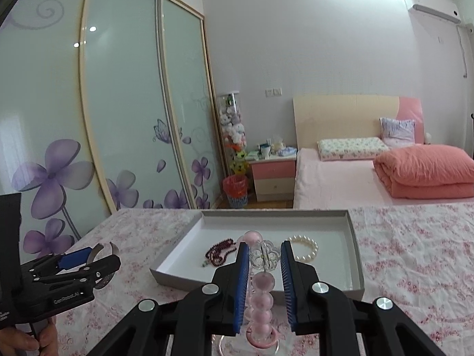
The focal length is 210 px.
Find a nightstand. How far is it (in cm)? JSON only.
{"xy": [274, 175], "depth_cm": 210.3}
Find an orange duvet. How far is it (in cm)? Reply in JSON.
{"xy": [420, 171], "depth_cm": 93.6}
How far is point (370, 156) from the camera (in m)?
1.669
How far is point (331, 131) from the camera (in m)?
2.078
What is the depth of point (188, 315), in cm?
6.1
